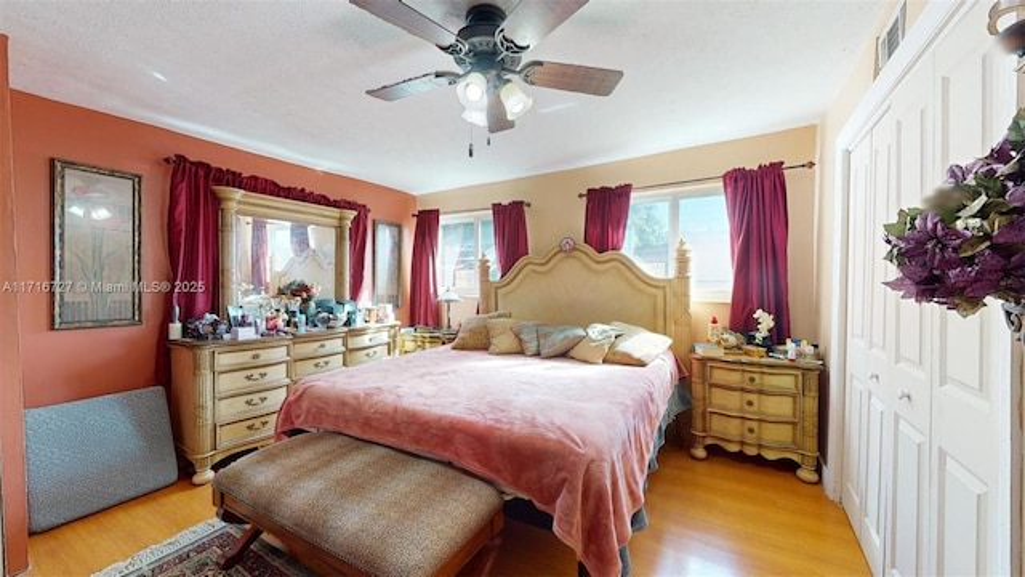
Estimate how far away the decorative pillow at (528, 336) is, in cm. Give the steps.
Edges: (526, 321), (526, 355)
Physical size ≈ 29.7 cm
Size in pixels = 355 - 321 = 34 px
Focal length ≈ 380 px
Distance = focal length × physical size / size in pixels = 380 × 29.7 / 34 = 331.9 cm
